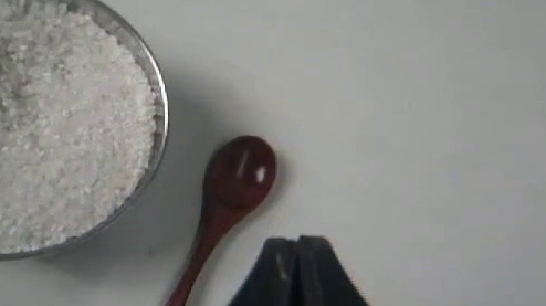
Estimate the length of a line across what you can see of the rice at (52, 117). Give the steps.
Actual span: about 12.5 cm
Edge pixels: (52, 0), (52, 244)
Span in pixels = 244 - 0 = 244 px
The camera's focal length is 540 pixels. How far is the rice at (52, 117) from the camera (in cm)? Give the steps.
Depth = focal length * actual span / span in pixels = 540 * 12.5 / 244 = 27.7 cm
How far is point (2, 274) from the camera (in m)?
0.28
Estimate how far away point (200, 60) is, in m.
0.37
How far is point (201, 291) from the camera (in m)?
0.32
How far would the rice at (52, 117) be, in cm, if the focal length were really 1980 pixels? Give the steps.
Depth = focal length * actual span / span in pixels = 1980 * 12.5 / 244 = 101.4 cm
